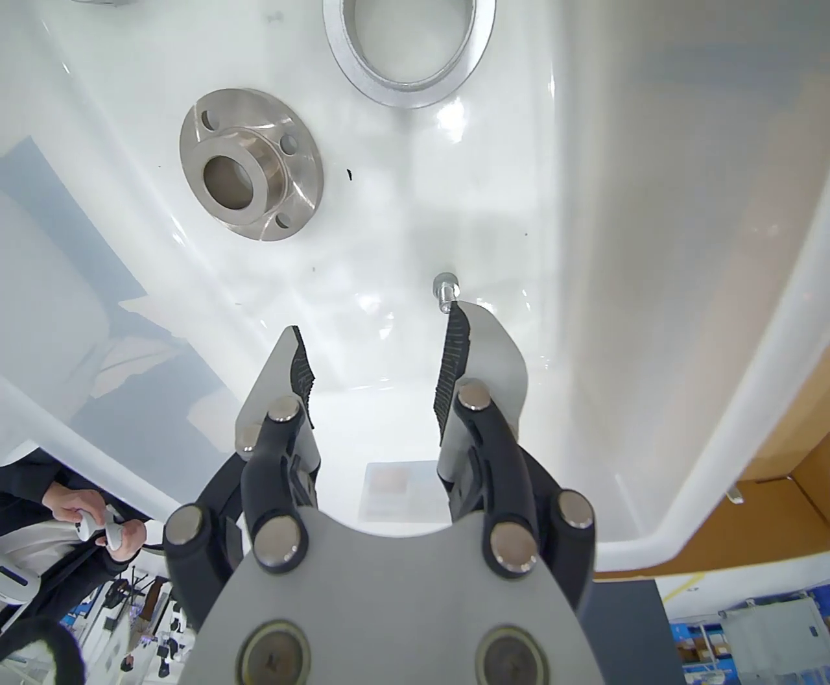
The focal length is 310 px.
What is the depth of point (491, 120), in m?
0.108
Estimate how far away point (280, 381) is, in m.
0.098
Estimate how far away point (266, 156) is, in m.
0.107
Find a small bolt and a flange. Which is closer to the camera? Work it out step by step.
Small bolt: at (443, 289), depth ≈ 15.2 cm
Flange: at (251, 172), depth ≈ 10.5 cm
Compare the depths: 10.5 < 15.2
Closer to the camera: flange
